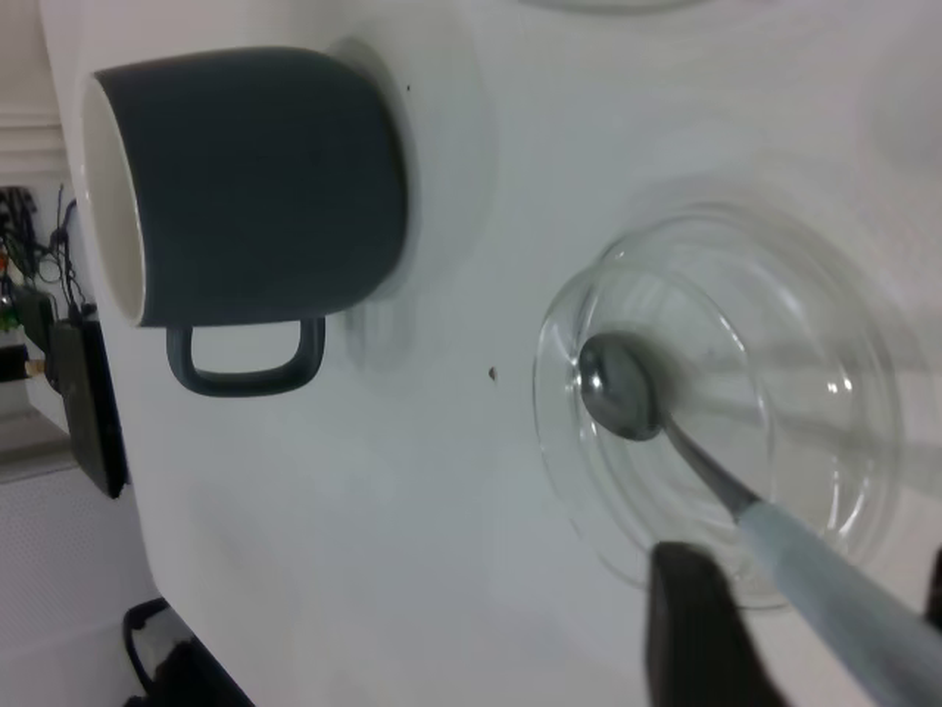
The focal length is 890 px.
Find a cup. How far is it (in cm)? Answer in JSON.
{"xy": [246, 180], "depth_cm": 26.7}
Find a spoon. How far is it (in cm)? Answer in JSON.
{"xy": [626, 411], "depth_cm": 21.5}
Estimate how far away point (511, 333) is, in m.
0.27
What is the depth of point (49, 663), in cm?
266.6
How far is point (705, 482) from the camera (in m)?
0.20
